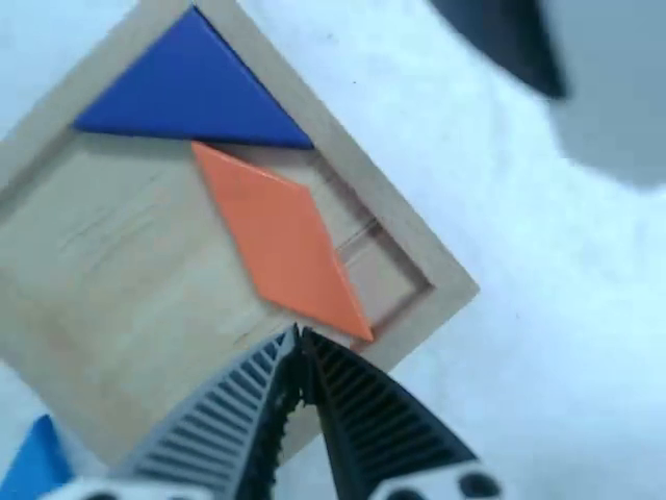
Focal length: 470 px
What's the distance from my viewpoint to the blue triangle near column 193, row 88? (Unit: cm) 12.7 cm
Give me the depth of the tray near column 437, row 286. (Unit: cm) 13.7 cm
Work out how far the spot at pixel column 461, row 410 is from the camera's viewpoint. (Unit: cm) 14.5 cm
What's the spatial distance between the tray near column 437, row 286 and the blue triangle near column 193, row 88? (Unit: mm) 88 mm
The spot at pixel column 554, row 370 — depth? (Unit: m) 0.144 m
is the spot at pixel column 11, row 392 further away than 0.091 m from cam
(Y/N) Y
